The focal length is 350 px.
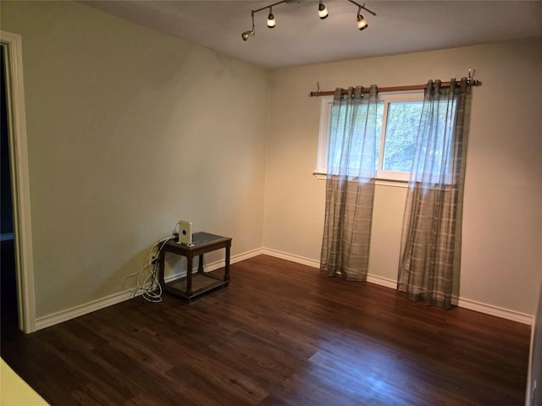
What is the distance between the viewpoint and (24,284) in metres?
2.43

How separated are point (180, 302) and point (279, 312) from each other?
0.88m

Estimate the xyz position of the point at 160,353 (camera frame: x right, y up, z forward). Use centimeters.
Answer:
(-73, -100, 233)

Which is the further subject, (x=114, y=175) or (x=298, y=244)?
(x=298, y=244)

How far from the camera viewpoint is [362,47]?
327cm

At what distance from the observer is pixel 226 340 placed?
2.53 metres

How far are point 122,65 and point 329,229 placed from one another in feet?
8.51

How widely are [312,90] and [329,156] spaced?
2.66 ft

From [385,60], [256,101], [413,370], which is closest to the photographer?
[413,370]

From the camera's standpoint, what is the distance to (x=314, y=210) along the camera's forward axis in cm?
418

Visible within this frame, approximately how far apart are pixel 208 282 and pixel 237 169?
1.36 metres

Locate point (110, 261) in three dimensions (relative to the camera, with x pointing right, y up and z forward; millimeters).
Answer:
(-1358, -498, 2967)

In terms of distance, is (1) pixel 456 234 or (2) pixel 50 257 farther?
(1) pixel 456 234

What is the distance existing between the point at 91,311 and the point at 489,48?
3.99m

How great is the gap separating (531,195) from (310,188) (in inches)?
83.7

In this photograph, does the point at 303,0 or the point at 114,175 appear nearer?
the point at 303,0

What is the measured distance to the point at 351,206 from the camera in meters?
3.79

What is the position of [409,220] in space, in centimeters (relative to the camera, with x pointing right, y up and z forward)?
(136, -17, 345)

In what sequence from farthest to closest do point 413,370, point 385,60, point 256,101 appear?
1. point 256,101
2. point 385,60
3. point 413,370

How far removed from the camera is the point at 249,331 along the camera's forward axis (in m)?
2.67

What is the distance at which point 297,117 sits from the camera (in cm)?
420

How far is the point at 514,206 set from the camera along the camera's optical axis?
298 cm

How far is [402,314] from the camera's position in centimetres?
309
